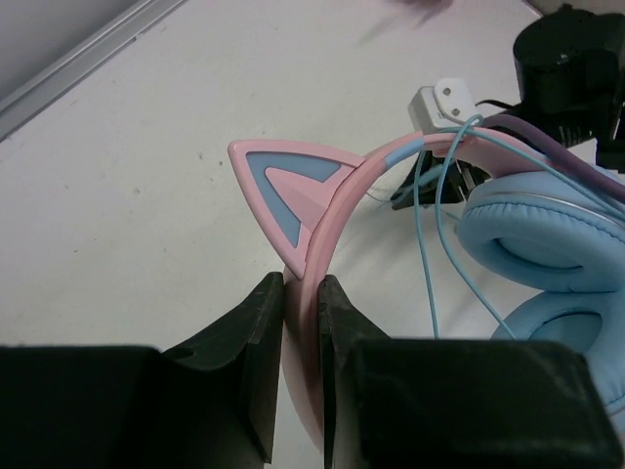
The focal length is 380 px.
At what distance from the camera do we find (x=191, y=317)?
1.457 feet

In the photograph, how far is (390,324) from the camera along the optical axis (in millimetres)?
471

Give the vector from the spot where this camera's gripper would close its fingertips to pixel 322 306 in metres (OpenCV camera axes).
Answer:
(0.008, 0.004, -0.042)

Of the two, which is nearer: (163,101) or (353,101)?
(163,101)

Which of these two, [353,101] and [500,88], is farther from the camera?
[500,88]

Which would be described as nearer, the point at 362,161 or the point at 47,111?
the point at 362,161

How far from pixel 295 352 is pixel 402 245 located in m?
0.382

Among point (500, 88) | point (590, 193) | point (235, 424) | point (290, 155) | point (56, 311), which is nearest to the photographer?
point (235, 424)

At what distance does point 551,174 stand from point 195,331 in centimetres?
38.8

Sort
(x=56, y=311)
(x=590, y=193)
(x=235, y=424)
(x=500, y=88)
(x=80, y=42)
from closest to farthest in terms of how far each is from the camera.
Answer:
(x=235, y=424), (x=590, y=193), (x=56, y=311), (x=80, y=42), (x=500, y=88)

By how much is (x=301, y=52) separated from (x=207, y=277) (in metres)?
0.335

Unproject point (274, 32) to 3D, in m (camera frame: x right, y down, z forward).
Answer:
(-0.056, -0.285, 0.540)

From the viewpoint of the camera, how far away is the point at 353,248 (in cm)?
48.7

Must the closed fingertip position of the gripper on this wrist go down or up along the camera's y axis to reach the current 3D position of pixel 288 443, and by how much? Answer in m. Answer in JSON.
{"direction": "down", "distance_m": 0.218}

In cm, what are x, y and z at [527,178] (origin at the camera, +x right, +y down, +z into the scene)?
(10.2, -2.7, 18.2)

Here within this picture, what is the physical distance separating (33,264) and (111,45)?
302 millimetres

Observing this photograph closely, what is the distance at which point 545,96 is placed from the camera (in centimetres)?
29.4

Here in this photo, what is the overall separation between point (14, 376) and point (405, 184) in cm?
42.1

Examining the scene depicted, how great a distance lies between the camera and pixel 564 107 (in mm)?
300

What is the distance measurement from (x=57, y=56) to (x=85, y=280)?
1.018 ft

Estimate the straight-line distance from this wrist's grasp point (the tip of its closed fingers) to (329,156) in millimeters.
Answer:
48

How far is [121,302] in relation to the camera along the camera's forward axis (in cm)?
43.8

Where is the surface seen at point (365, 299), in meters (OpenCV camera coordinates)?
(0.063, 0.080, 0.475)

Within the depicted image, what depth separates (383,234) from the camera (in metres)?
0.496

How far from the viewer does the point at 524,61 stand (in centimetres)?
28.4

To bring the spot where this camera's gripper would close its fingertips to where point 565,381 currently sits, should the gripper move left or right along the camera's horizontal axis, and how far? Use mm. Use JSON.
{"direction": "right", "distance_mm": 28}

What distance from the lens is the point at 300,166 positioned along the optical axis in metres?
0.147
